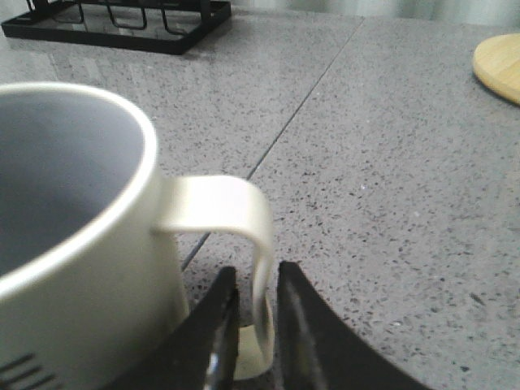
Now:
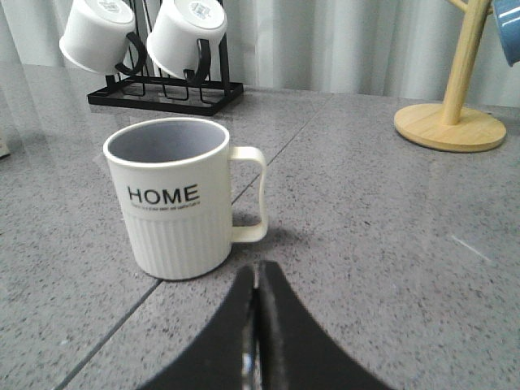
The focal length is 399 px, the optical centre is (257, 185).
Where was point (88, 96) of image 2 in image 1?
[4, 25]
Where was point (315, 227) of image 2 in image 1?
[371, 310]
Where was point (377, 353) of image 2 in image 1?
out of view
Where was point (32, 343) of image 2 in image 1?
out of view
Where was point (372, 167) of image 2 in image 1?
[454, 154]
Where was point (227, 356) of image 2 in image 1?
on the gripper
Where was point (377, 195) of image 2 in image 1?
[479, 220]
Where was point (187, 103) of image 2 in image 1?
[145, 34]
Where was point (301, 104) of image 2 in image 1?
[317, 34]
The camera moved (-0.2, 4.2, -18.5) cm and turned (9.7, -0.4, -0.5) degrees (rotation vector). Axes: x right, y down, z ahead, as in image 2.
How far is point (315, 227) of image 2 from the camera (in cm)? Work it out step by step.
Match in image 1: (371, 310)
Lens distortion: small
Corrected for the turn = (371, 310) rotated by (-9.7, 0.4, 0.5) degrees = (381, 391)
Shift in y = 391 − 227 = 164 px
Pixels from centre = 391 − 185 = 206 px
Depth = (focal length × move down − pixels from centre × move ahead) / shift = (399 × 4.2 − 206 × (-18.5)) / 164 = (1675.8 − (-3811)) / 164 = 5486.8 / 164 = 33.5 cm
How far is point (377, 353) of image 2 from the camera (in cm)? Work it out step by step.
Match in image 1: out of view, so can't triangulate
Depth ≈ 23.1 cm
